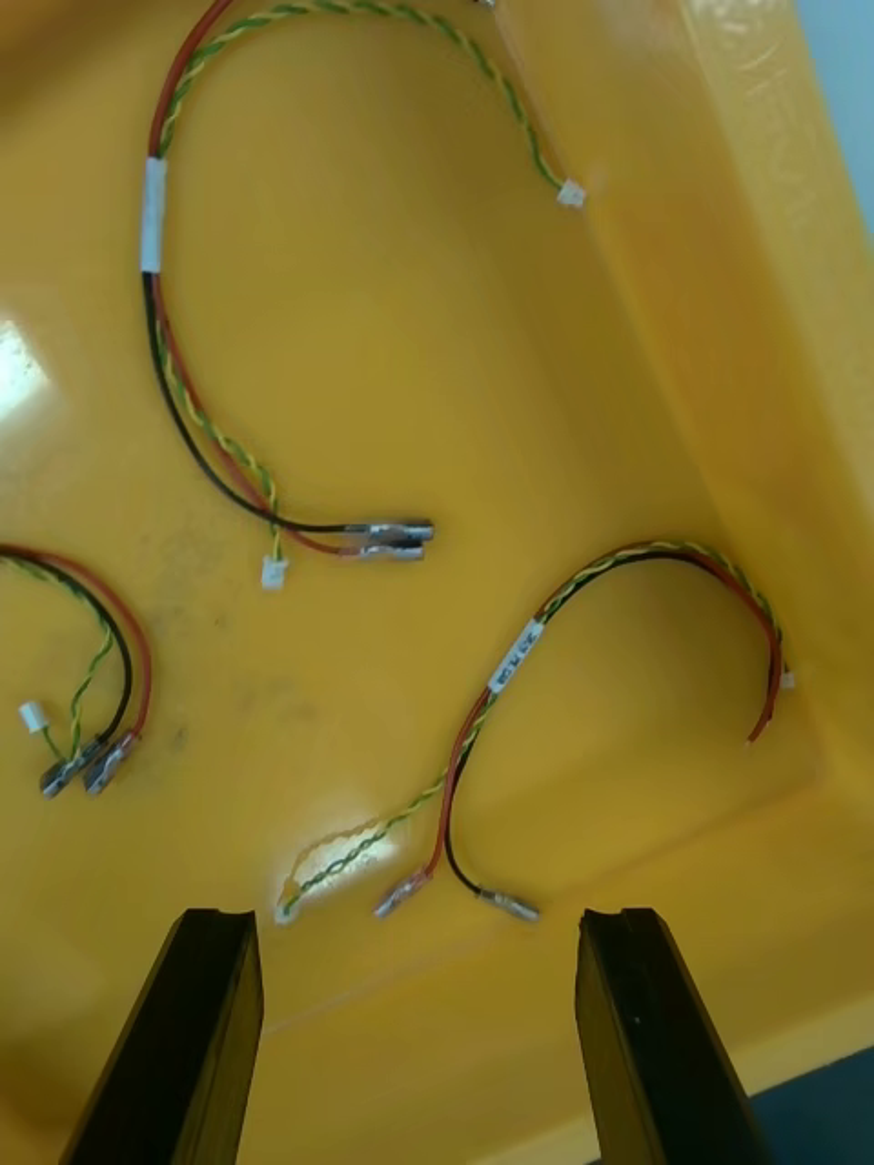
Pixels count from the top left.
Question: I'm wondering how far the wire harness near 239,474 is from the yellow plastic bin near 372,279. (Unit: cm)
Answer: 5.7 cm

